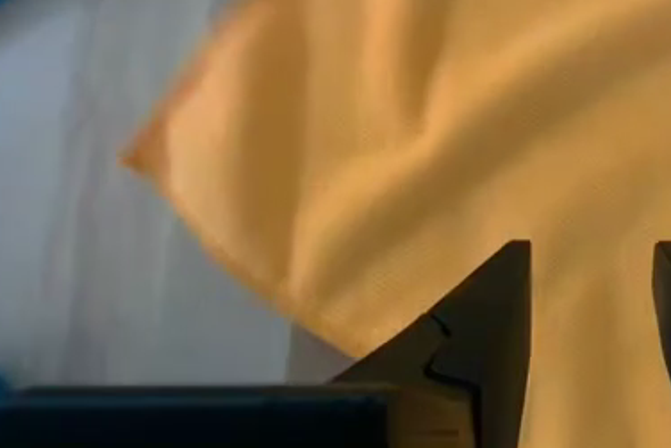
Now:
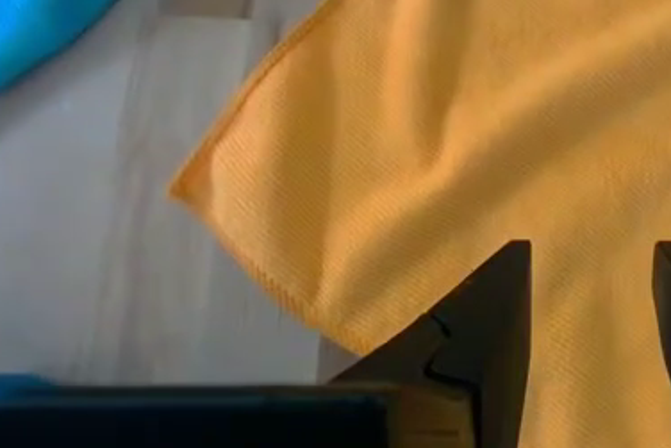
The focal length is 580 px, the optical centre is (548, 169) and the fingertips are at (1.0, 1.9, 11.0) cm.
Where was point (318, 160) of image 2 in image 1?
[289, 129]
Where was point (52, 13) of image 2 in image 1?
out of view
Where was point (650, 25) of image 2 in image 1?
out of view
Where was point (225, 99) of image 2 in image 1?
[185, 58]
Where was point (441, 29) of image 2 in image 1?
out of view
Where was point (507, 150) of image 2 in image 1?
[499, 122]
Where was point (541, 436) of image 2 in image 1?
[536, 431]
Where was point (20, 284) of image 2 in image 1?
out of view
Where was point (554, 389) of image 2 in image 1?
[548, 384]
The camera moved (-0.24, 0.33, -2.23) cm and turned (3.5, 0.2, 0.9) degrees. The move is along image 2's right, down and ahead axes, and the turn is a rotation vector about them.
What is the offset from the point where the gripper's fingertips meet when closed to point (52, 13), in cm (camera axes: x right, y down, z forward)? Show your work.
In image 1: out of view, so can't triangulate
Estimated depth ~ 21.6 cm
Right of the camera ~ -18.8 cm
Down from the camera ~ -5.9 cm
From the fingertips = (right, down, depth) - fingertips = (-18.8, -5.9, 21.6) - (1.0, 1.9, 11.0) = (-19.8, -7.8, 10.6) cm
Is that point where the fingertips would close? no
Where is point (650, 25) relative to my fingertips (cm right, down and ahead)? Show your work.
In image 1: out of view, so can't triangulate
Estimated depth ~ 24.3 cm
Right of the camera = (x - centre x) * depth / focal length = (650 - 548) * 24.3 / 580 = 4.3 cm
Down from the camera = (y - centre y) * depth / focal length = (25 - 169) * 24.3 / 580 = -6.0 cm
From the fingertips = (right, down, depth) - fingertips = (4.3, -6.0, 24.3) - (1.0, 1.9, 11.0) = (3.3, -7.9, 13.3) cm
Is that point where the fingertips would close? no
